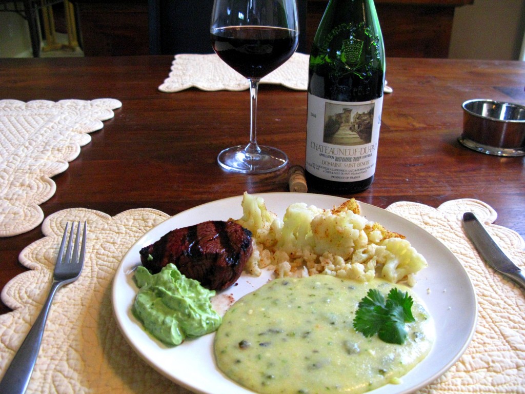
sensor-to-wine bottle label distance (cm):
73
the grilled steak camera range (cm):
60
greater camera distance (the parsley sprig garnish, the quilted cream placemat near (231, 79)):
quilted cream placemat
